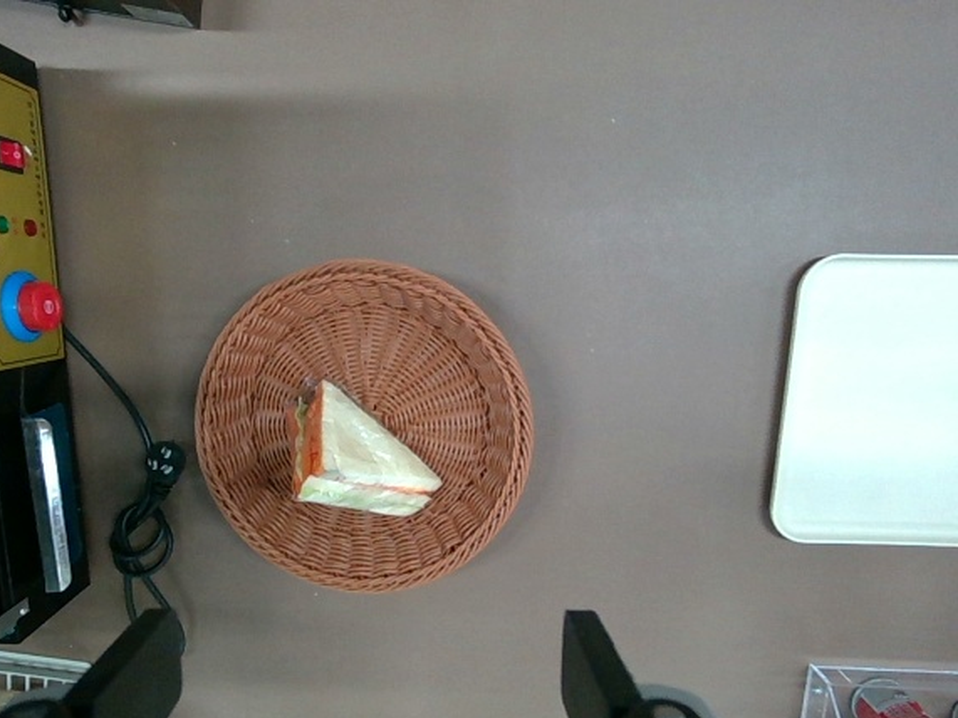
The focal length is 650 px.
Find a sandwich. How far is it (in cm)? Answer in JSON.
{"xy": [356, 452], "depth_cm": 52.2}
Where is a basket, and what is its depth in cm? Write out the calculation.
Pixel: (438, 343)
Edges: (195, 426), (532, 426)
Apparent size = 532 − 195 = 337 px
Actual size ≈ 29.0 cm
Depth = focal length × actual size / apparent size = 650 × 29.0 / 337 = 55.9 cm
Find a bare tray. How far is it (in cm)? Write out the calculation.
Pixel: (874, 403)
Edges: (863, 254), (863, 544)
Apparent size = 544 − 254 = 290 px
Actual size ≈ 26.7 cm
Depth = focal length × actual size / apparent size = 650 × 26.7 / 290 = 59.8 cm
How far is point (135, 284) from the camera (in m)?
0.595
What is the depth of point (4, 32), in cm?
55.6
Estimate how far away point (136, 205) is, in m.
0.581
